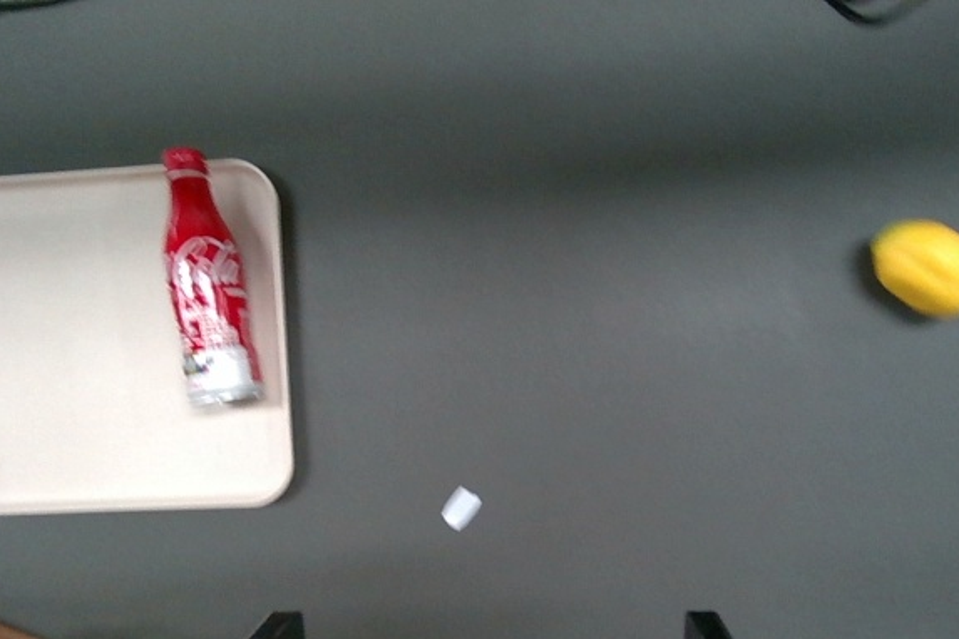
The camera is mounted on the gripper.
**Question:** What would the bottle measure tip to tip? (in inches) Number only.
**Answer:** 7.5

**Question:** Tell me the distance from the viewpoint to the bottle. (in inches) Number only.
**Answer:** 18.2

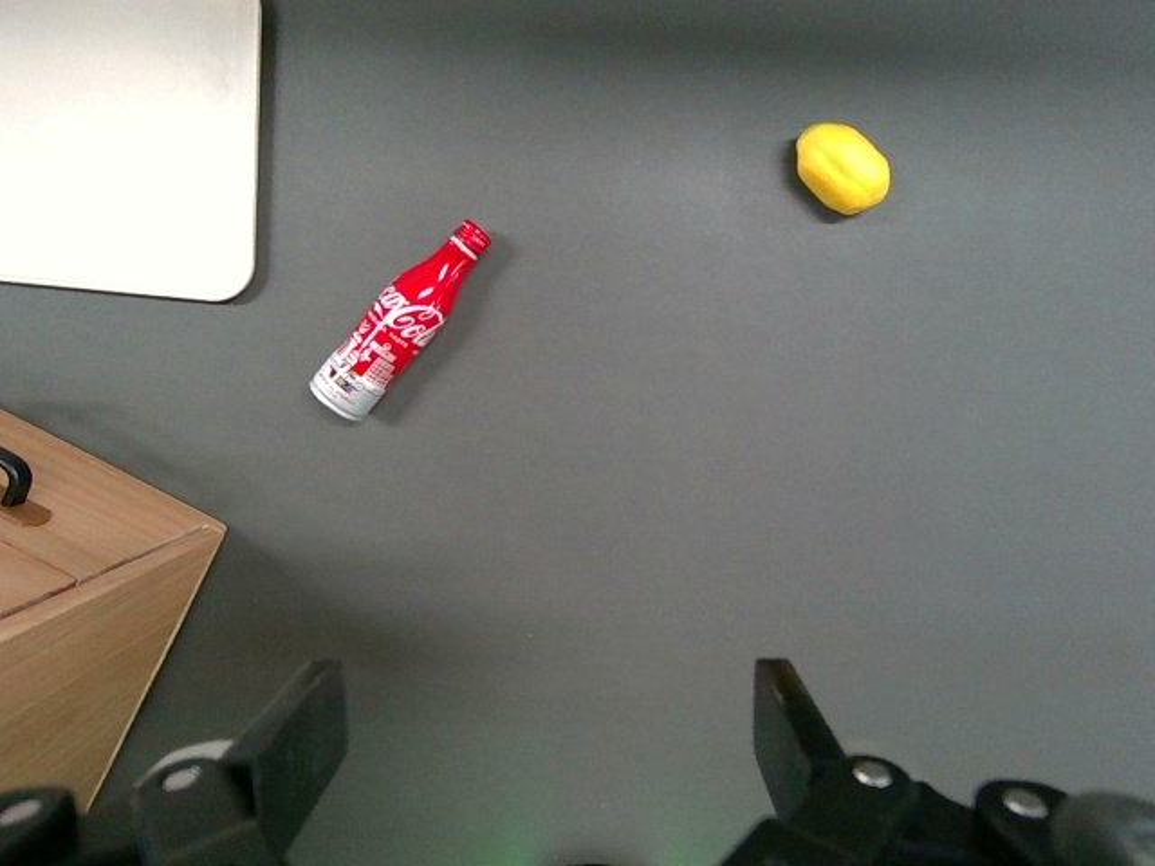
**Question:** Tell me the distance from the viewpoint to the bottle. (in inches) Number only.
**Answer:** 21.3

